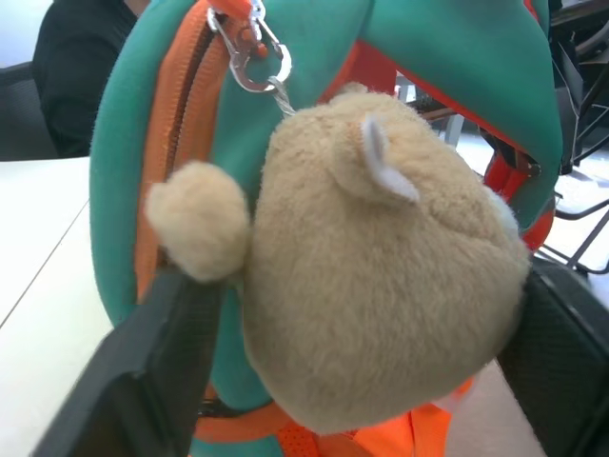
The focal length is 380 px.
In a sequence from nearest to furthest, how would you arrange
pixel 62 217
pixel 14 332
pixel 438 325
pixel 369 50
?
pixel 438 325 < pixel 369 50 < pixel 14 332 < pixel 62 217

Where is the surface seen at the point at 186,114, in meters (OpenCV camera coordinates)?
(-0.028, -0.028, 0.090)

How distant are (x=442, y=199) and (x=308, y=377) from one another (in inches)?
1.71

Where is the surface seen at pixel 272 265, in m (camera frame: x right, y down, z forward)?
(-0.006, 0.007, 0.076)

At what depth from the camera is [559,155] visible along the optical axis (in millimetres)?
135

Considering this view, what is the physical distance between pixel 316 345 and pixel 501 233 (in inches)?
1.69

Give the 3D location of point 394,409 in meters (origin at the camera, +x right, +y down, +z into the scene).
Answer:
(0.019, 0.037, 0.078)

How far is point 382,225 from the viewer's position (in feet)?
0.230

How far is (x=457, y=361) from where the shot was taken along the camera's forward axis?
0.073 meters

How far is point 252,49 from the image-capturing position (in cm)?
9.1

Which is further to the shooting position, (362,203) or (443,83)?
(443,83)

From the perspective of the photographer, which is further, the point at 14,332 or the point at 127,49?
the point at 14,332

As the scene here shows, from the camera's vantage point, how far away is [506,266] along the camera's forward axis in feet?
0.239

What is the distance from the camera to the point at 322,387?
0.244 feet

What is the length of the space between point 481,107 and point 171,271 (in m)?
0.106

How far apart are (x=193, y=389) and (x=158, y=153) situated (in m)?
0.056

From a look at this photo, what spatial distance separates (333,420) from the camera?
79 mm

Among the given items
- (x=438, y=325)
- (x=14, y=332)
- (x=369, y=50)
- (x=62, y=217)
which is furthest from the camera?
(x=62, y=217)

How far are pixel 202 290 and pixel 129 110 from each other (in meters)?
0.049

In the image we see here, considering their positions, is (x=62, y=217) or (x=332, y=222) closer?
(x=332, y=222)

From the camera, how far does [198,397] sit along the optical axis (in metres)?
0.080

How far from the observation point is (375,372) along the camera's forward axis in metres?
0.071

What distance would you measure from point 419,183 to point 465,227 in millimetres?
12
